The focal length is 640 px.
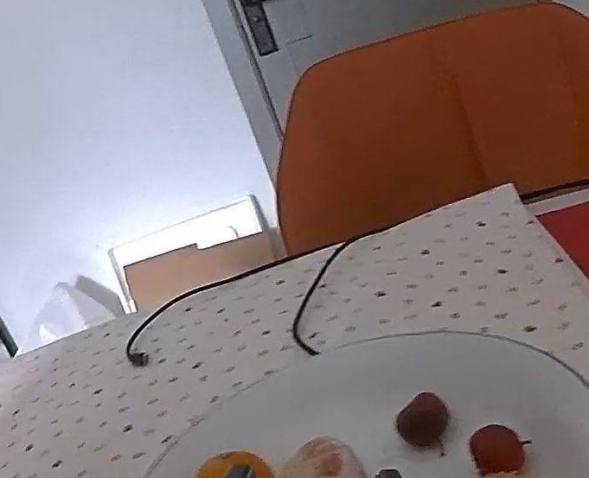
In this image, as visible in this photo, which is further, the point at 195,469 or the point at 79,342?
the point at 79,342

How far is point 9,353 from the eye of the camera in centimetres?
197.6

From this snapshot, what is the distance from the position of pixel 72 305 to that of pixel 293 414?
1.531 metres

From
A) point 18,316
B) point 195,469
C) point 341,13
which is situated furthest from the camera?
point 18,316

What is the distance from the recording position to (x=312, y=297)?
50.1cm

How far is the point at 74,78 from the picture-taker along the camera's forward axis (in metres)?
1.725

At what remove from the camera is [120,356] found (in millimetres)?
527

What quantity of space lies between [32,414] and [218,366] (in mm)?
172

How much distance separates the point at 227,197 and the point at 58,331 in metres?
0.602

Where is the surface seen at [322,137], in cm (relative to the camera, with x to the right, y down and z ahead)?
(3.1, -11.8, 73.7)

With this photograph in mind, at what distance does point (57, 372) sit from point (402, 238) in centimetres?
32.7

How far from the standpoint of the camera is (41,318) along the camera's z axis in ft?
5.644

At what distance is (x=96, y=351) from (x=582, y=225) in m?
0.427

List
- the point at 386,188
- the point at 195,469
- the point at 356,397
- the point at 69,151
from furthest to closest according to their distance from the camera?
1. the point at 69,151
2. the point at 386,188
3. the point at 356,397
4. the point at 195,469

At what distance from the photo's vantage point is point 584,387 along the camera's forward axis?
9.20 inches

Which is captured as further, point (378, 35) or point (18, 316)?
point (18, 316)

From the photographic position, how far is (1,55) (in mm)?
1707

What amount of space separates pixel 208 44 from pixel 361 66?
1.023 metres

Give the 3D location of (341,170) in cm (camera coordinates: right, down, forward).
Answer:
(5.2, -7.8, 72.7)

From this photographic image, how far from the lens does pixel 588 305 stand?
344mm

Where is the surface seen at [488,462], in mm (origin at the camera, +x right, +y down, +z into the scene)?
(78, 88, 239)

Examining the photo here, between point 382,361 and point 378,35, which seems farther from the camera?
point 378,35

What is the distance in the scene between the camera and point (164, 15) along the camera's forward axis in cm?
166.0
